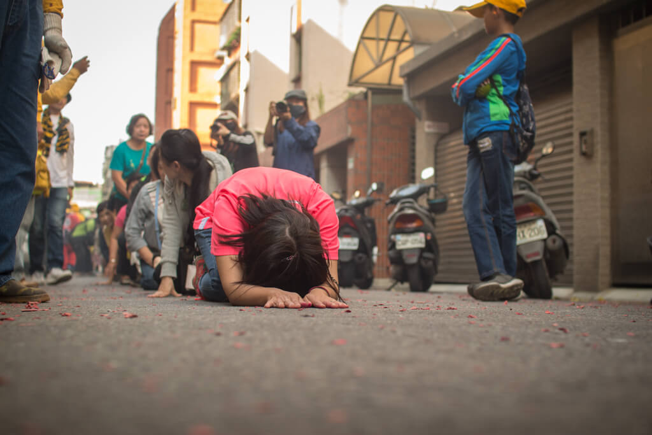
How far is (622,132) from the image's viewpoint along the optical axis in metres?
6.44

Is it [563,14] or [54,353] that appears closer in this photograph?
[54,353]

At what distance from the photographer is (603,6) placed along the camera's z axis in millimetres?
6562

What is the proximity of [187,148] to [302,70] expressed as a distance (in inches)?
690

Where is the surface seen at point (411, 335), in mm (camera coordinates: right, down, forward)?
(276, 385, 2135)

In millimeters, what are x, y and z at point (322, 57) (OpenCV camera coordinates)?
(-114, -5204, 21391)

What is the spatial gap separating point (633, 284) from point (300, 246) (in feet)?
14.3

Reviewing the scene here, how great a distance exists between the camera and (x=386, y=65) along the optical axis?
543 inches

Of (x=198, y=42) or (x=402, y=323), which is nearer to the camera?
(x=402, y=323)

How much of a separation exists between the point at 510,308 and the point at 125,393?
300 centimetres

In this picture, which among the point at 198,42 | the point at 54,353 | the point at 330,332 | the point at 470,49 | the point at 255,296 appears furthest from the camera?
the point at 198,42

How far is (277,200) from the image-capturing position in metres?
3.42

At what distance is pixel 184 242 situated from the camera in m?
5.10

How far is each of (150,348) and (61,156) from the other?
702 cm

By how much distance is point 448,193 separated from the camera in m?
10.6

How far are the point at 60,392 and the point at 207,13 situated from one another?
37.1 m

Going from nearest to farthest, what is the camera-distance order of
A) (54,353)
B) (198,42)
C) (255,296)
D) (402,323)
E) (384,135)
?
(54,353)
(402,323)
(255,296)
(384,135)
(198,42)

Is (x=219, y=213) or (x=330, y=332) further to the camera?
(x=219, y=213)

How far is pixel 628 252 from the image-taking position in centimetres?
634

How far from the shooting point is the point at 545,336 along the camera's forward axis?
2215 mm

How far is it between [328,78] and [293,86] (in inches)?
89.6

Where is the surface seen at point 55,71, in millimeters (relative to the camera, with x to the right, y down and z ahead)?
(-1557, -843, 3783)

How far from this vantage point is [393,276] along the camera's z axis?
7.96 m
